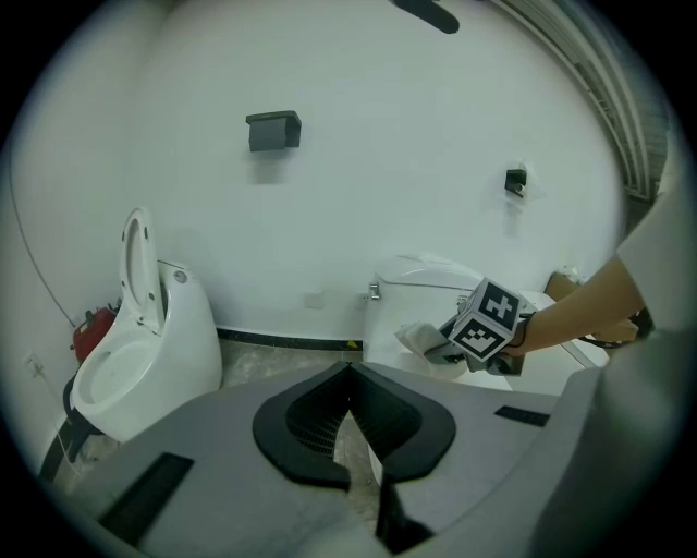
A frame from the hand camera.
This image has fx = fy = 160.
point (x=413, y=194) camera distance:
62cm
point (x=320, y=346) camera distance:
93cm
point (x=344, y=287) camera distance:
78cm
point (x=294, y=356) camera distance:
89cm
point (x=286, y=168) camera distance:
57cm
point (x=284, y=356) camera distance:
88cm
